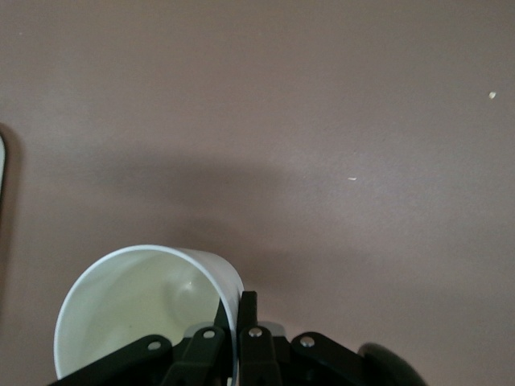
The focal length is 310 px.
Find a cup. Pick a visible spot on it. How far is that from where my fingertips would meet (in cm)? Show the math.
Where the fingertips would meet: at (239, 307), depth ≈ 16.4 cm
Cup: at (143, 289), depth ≈ 17.8 cm
Ahead = object depth - fingertip depth = 17.8 - 16.4 = 1.4 cm
Right of the fingertips ≈ -5.6 cm
Down from the fingertips ≈ -0.5 cm
Distance = √(ahead² + right² + down²) = √(1.4² + (-5.6)² + (-0.5)²) = 5.8 cm
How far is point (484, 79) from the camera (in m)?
0.24
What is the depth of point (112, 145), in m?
0.27
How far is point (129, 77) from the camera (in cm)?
26.9
